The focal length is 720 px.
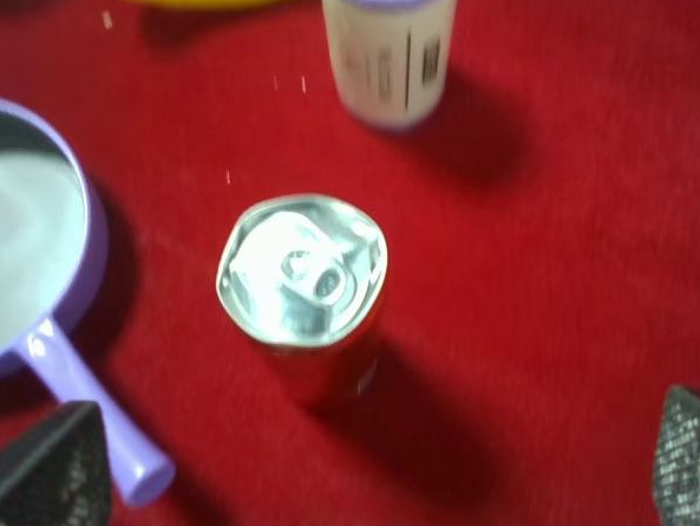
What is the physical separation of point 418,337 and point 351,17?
6.50 inches

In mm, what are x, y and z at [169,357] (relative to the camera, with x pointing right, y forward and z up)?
(-95, 383, -50)

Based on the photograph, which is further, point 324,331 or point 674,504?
point 324,331

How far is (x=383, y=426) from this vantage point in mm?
370

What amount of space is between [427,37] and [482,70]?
0.318 feet

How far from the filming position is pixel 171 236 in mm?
403

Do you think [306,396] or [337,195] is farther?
[337,195]

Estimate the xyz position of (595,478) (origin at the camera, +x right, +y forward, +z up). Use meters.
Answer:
(0.123, 0.361, -0.107)

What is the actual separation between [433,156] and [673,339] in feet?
0.533

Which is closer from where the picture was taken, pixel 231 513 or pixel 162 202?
pixel 231 513

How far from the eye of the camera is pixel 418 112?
40.6 cm

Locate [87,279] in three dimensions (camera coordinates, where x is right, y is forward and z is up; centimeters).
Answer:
(-13.6, 37.8, -0.9)

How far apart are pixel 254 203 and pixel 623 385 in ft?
0.726

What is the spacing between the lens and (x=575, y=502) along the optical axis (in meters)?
0.358

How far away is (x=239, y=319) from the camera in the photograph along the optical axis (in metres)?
0.236

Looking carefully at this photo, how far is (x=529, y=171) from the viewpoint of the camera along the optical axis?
40.9 cm

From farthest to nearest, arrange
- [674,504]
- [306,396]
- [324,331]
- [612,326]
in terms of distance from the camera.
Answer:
[612,326]
[306,396]
[324,331]
[674,504]

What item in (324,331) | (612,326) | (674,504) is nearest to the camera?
(674,504)

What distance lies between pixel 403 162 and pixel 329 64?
0.076 m

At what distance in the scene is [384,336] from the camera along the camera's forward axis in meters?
0.384

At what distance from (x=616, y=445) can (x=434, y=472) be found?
9.3 centimetres

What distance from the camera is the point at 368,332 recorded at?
0.252 metres

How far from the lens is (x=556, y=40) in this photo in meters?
0.432
